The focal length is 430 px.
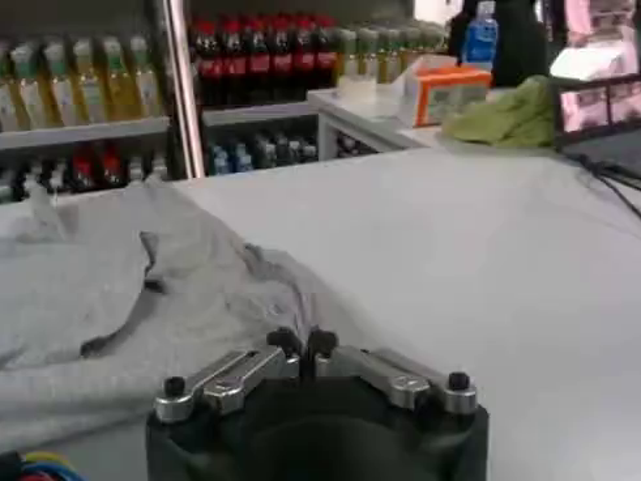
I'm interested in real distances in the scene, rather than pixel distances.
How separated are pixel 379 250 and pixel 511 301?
0.394 feet

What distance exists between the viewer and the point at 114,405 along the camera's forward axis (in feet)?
0.699

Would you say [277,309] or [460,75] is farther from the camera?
[460,75]

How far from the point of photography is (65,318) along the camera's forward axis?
273mm

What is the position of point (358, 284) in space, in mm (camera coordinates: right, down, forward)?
(30, 36, 357)

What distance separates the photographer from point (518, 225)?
17.93 inches

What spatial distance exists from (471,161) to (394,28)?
1.008 meters

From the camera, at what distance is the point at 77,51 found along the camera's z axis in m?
1.096

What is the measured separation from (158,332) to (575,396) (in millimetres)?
250

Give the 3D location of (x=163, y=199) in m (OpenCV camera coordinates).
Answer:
(-0.167, -0.044, 0.450)

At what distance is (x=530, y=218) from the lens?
46.8 cm

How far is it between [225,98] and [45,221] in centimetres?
97.8

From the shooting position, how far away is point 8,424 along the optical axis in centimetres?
20.2

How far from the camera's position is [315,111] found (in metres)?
1.366

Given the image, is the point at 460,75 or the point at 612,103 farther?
the point at 460,75

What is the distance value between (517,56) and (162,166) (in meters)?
1.036

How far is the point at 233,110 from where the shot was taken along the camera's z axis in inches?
49.28

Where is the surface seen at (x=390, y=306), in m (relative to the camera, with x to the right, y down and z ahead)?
(0.053, 0.050, 0.332)

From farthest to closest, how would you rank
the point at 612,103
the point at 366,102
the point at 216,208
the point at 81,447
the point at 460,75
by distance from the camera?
the point at 366,102, the point at 460,75, the point at 612,103, the point at 216,208, the point at 81,447

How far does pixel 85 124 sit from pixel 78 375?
3.721 feet

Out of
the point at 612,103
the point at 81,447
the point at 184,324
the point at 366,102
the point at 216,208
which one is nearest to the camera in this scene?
the point at 81,447

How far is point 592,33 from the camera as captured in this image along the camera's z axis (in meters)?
0.677

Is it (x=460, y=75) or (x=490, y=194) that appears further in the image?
(x=460, y=75)
